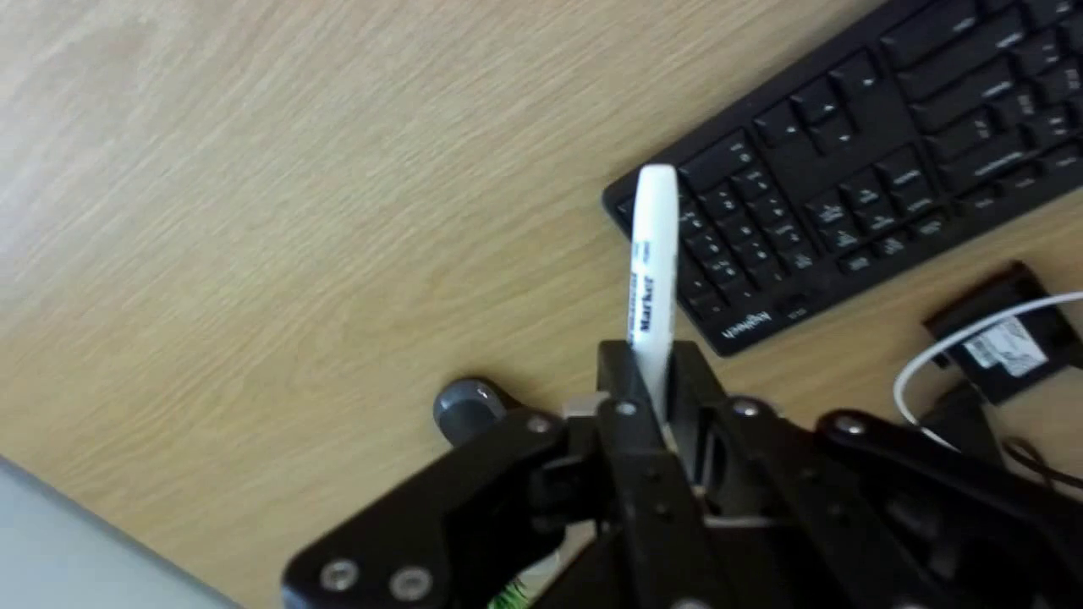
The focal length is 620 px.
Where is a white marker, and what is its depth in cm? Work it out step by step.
Location: (652, 286)
Endpoints: (630, 294), (673, 296)
Apparent span = √((673 − 630)² + (296 − 294)²) = 43 px
Real span ≈ 1.1 cm
Distance from the camera = focal length × real span / apparent span = 620 × 1.1 / 43 = 15.9 cm
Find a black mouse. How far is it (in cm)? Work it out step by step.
Location: (471, 404)
Endpoints: (437, 426), (498, 386)
Apparent span = √((498 − 437)² + (426 − 386)²) = 73 px
Real span ≈ 5.5 cm
Distance from the camera = focal length × real span / apparent span = 620 × 5.5 / 73 = 46.7 cm
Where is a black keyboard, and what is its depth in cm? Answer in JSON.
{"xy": [904, 142], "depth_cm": 31.9}
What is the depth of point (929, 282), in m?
0.389
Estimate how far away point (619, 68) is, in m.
0.324
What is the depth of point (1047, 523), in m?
0.093
